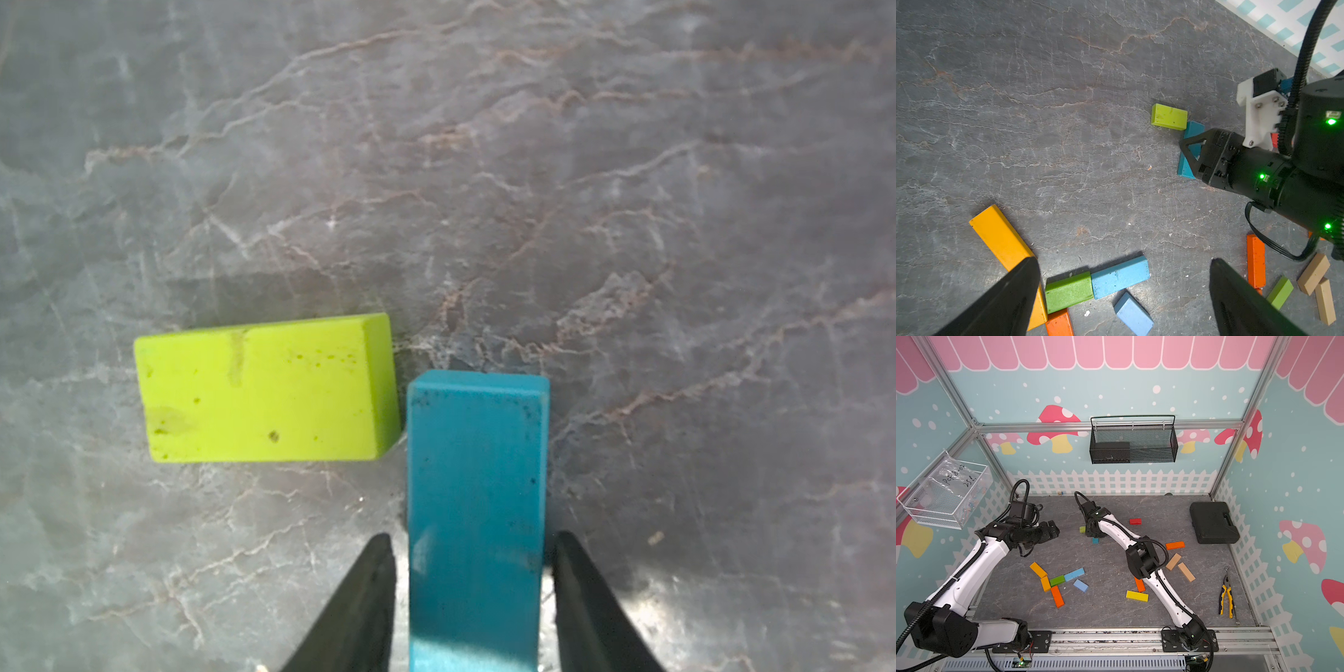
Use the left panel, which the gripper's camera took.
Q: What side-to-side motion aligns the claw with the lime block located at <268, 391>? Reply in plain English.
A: The left/right gap between the gripper fingers and the lime block located at <268, 391> measures 48 millimeters left.
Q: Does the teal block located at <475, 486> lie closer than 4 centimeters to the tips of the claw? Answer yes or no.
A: Yes
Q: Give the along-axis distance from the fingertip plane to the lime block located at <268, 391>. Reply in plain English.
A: Ignoring sideways offset, the lime block located at <268, 391> is ahead of the fingertips along the gripper's pointing direction by 14 millimeters.
